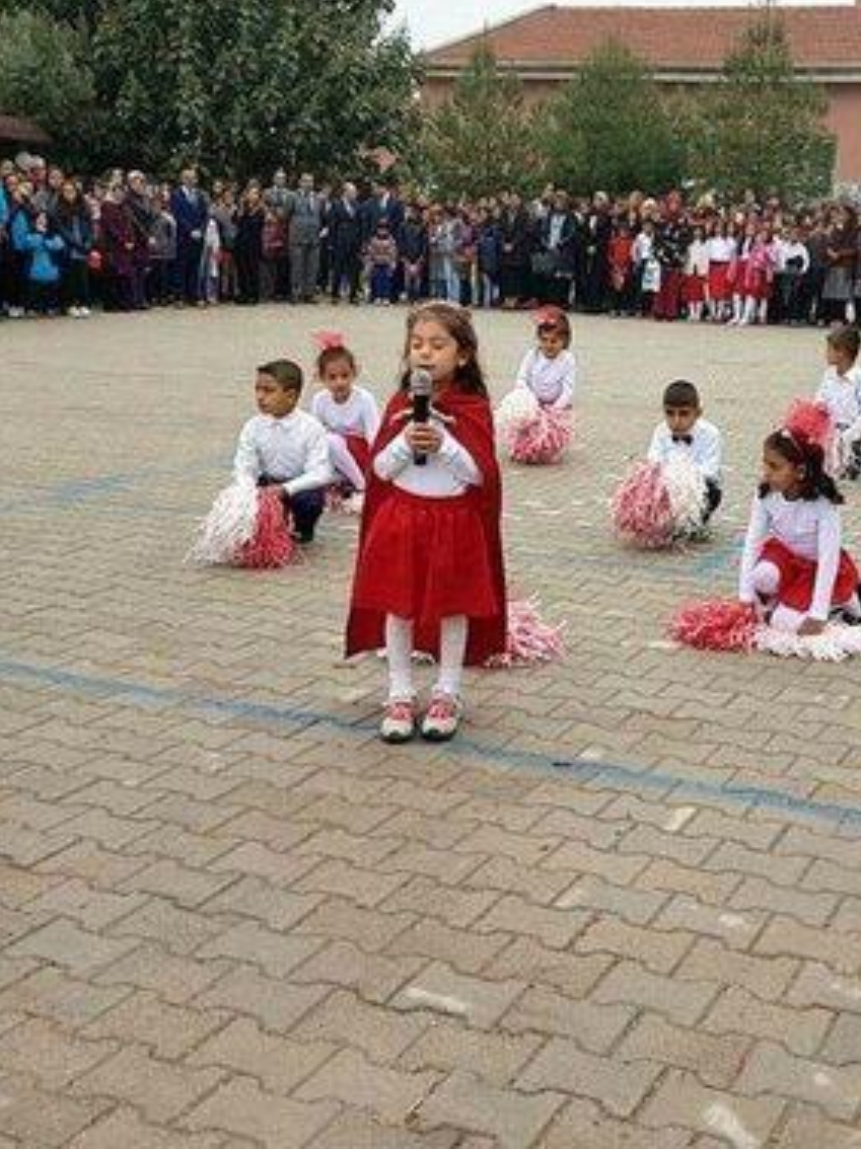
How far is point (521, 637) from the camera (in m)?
5.926
